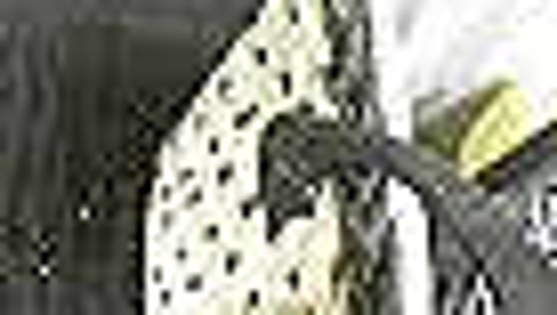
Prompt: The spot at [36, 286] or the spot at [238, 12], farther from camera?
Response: spot at [238, 12]

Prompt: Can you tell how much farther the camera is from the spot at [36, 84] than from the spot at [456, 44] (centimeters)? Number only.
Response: 20.6

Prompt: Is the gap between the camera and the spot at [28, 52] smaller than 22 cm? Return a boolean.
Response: false

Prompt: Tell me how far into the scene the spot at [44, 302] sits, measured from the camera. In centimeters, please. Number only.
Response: 45.4

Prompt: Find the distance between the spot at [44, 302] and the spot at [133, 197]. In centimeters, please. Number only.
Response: 8.1

